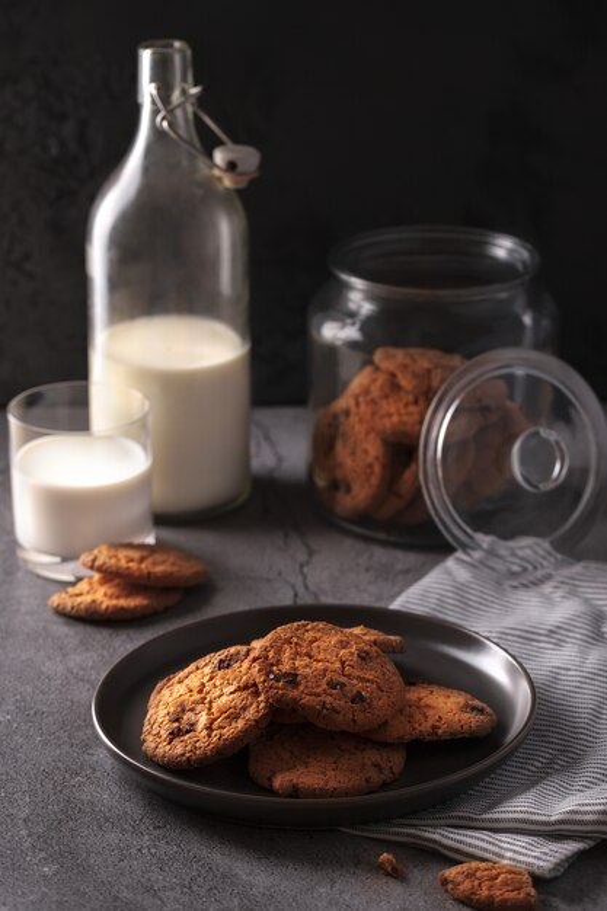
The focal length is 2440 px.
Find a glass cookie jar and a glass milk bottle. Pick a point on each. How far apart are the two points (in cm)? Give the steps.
Glass cookie jar: pixel (408, 361), depth: about 149.0 cm
Glass milk bottle: pixel (175, 294), depth: about 154.1 cm
Offset in the image plane: about 15.1 cm
Depth offset = 154.1 - 149.0 = 5.1 cm
Total distance = sqrt(offset in the image plane^2 + depth offset^2) = sqrt(15.1^2 + 5.1^2) = 15.9 cm
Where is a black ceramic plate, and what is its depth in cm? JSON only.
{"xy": [268, 809], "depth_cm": 117.8}
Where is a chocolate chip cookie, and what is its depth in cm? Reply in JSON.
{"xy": [328, 675], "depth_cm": 120.9}
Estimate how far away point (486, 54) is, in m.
1.66
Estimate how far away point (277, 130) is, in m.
1.68
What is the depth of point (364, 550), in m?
1.51
